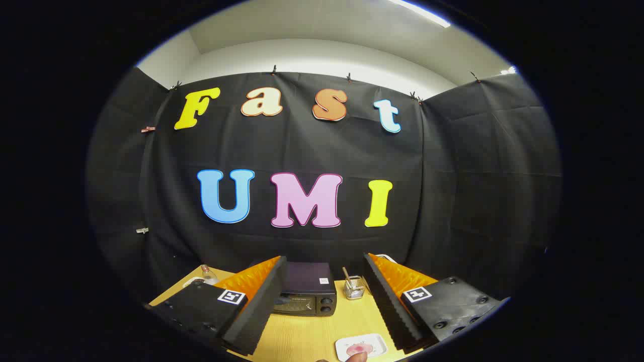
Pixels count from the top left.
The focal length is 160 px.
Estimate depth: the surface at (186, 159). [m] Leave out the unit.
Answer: 0.689
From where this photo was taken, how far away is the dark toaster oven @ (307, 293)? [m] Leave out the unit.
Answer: 0.399
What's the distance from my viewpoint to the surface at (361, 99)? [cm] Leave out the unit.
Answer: 103.3
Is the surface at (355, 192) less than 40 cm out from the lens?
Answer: No.
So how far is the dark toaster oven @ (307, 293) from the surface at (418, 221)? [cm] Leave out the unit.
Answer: 92.9
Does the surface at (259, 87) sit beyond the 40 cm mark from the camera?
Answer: Yes.
